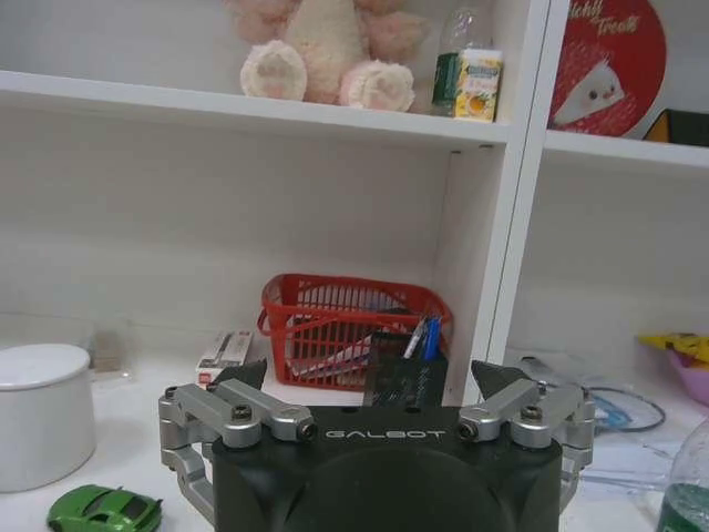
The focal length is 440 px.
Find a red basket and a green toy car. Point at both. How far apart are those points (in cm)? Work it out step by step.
Red basket: at (351, 328), depth: about 54.5 cm
Green toy car: at (105, 508), depth: about 31.8 cm
Difference across the image: about 21.0 cm
Depth difference = 54.5 - 31.8 = 22.7 cm
Total distance = sqrt(difference across the image^2 + depth difference^2) = sqrt(21.0^2 + 22.7^2) = 30.9 cm
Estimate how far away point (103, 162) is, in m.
0.67
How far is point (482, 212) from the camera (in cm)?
50.0
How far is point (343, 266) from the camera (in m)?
0.71
